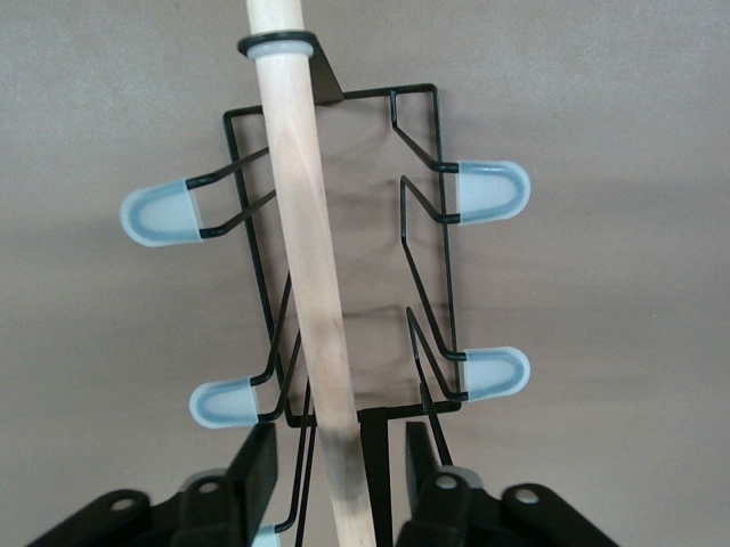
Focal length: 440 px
ok so the spot at (651, 143) and the spot at (186, 362), which one is further away from the camera in this shot
For the spot at (651, 143) versus the spot at (186, 362), the deeper object is the spot at (186, 362).

In this image, is the spot at (627, 68) over 48 centimetres away from the camera? Answer yes or no.
No.

How far does the spot at (641, 474) sit from the spot at (651, 143)?
Measured point to point, the spot at (651, 143) and the spot at (641, 474) are 26.0 centimetres apart.

depth from camera for the spot at (41, 525)
The scene depth at the spot at (41, 525) is 36.8 centimetres.

